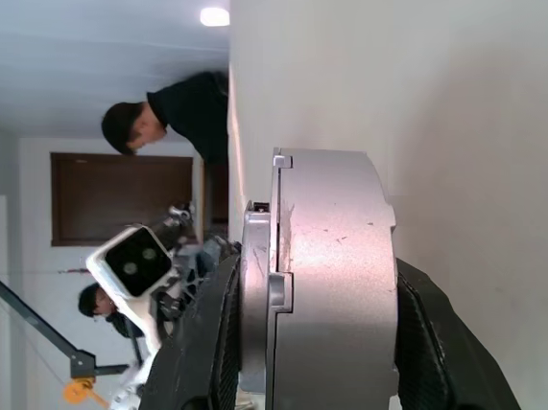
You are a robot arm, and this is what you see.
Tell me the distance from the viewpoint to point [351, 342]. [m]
Around 0.068 m.
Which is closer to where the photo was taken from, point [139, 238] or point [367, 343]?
Point [367, 343] is closest.
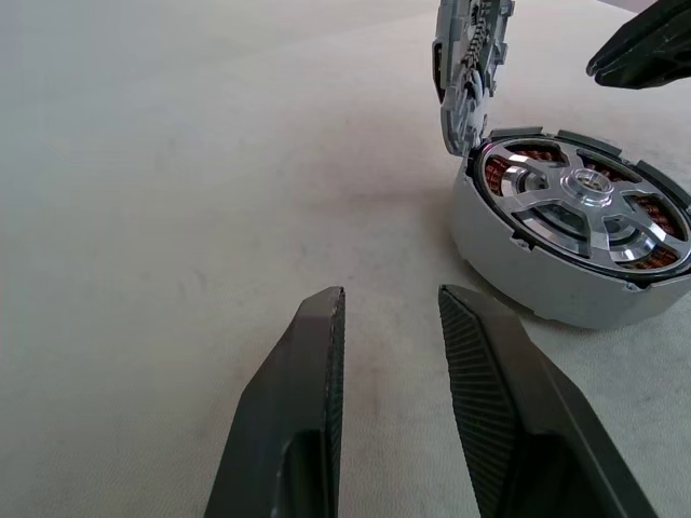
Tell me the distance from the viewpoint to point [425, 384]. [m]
Around 0.124 m.
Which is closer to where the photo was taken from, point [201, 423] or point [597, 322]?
Point [201, 423] is closest.
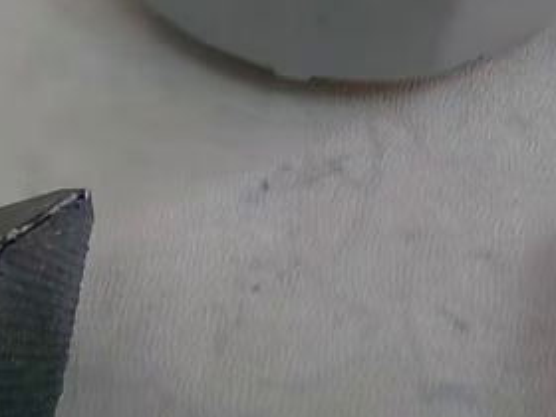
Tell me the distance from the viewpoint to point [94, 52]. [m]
Around 0.129 m.
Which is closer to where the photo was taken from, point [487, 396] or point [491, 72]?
Point [487, 396] is closest.
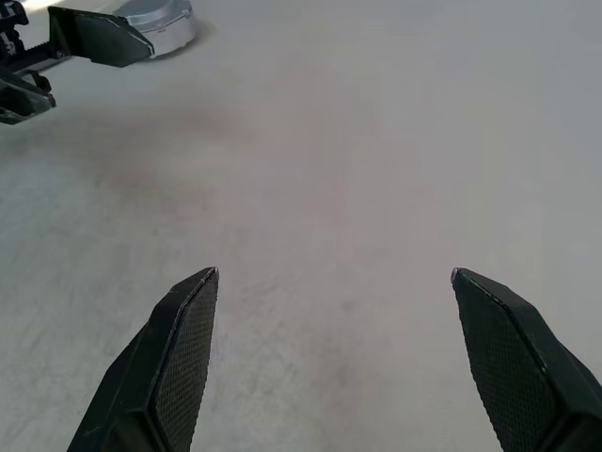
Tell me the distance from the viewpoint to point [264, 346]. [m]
Around 0.170 m.
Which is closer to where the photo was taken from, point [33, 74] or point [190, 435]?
Point [190, 435] is closest.
